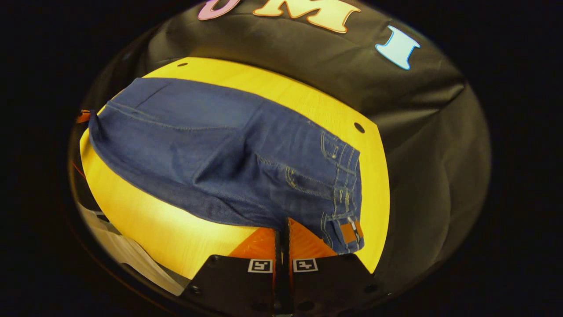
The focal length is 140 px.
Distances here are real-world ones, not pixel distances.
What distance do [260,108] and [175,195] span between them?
26.2 cm

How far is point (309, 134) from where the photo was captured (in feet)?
1.017

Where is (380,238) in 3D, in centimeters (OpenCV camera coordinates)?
(24.8, 21.9, 24.2)

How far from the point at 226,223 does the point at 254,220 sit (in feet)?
0.129

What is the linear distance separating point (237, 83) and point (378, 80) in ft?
1.497

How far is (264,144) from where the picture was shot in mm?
259

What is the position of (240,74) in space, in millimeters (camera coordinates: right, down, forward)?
(-138, -330, 371)

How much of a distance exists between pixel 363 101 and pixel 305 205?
18.65 inches

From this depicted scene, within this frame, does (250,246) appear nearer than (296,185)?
Yes

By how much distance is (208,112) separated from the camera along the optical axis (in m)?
0.251

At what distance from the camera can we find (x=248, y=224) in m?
0.173

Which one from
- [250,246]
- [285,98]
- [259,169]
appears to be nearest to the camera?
[250,246]

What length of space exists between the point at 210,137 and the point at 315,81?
41.9cm

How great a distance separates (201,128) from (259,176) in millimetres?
150

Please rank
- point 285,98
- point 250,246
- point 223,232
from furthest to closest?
1. point 285,98
2. point 223,232
3. point 250,246

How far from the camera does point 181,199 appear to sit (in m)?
0.159

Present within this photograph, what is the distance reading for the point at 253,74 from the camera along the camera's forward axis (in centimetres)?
39.0

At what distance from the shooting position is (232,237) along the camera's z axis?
16.5 cm

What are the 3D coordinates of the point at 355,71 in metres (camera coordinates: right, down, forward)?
(0.242, -0.336, 0.328)

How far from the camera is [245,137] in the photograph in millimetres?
251

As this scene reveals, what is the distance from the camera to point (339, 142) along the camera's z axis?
1.072 feet

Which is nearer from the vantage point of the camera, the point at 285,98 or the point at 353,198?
the point at 353,198

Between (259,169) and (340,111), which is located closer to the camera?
(259,169)
